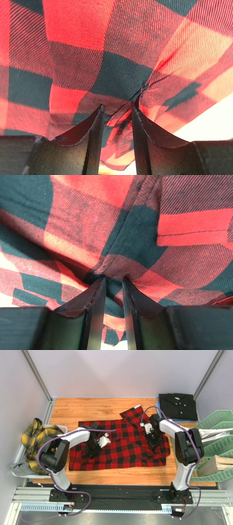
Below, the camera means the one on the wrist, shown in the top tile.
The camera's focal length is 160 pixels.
- Looking at this photo, what's the depth of the check cloth located at (x=122, y=73), in centimeters? Just the number.
= 12.7
- Can you tell if point (x=161, y=33) is closer to the camera than point (x=106, y=163)?
= Yes.
- Compute the depth of point (x=224, y=27) in camera coordinates. (in centimeters) Just the number.
= 11.3
